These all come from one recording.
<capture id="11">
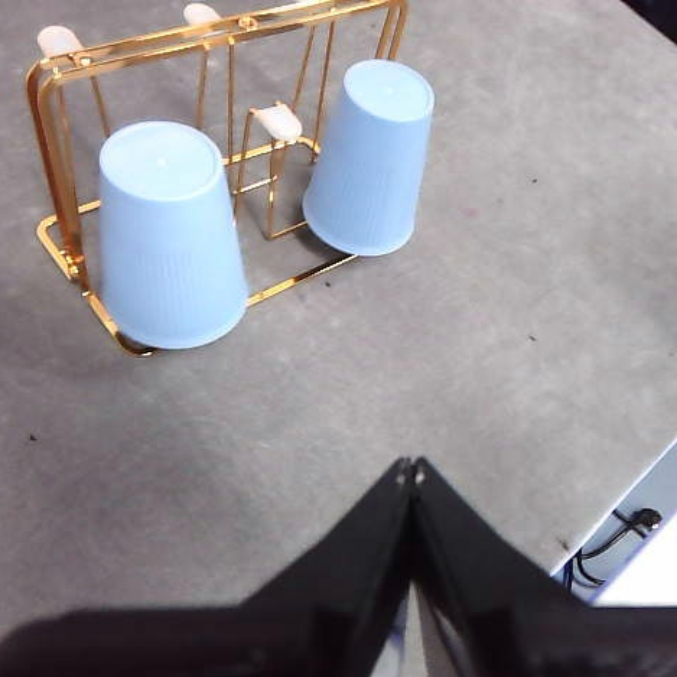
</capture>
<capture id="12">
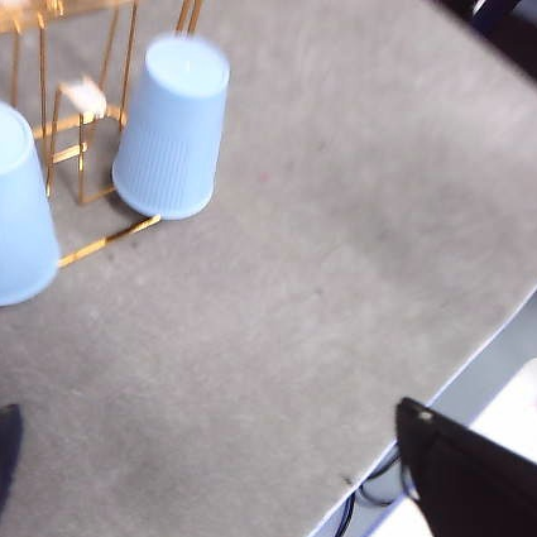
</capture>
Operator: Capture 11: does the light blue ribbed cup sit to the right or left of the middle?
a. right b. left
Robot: b
